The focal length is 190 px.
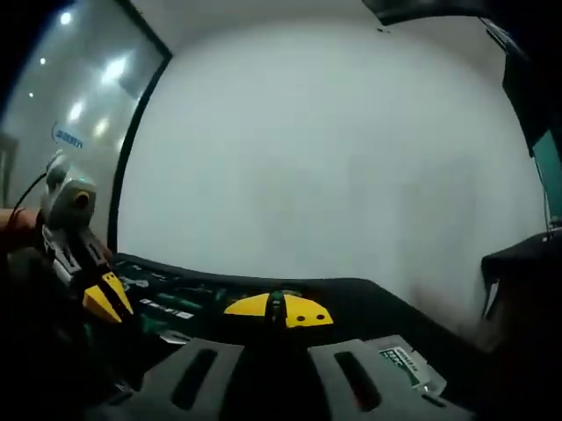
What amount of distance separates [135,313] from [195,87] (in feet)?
3.62

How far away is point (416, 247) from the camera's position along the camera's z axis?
21.24 inches

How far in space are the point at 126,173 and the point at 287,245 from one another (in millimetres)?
1004

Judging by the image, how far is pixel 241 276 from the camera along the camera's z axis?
0.58 metres

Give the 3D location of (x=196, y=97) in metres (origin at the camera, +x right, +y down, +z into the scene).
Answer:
(-0.446, -0.601, 0.795)

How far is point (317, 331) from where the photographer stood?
6.5cm

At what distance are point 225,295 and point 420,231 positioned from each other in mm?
674

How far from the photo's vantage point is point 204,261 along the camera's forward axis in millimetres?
654

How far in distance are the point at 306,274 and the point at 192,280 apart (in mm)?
372

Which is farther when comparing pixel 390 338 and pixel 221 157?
pixel 221 157

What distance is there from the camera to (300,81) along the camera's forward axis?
71.6 cm

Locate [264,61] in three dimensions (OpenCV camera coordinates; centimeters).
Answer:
(-7.9, -80.3, 77.2)

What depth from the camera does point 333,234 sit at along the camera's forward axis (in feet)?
1.98

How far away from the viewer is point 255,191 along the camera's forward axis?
2.178 feet

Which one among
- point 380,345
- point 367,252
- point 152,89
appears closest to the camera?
point 380,345

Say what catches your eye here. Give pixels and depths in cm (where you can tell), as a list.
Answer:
- glass partition (61, 114)
- plain white wall (325, 148): 65.0 cm

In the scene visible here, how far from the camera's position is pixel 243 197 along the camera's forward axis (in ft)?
2.19

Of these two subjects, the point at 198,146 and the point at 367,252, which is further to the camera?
the point at 198,146
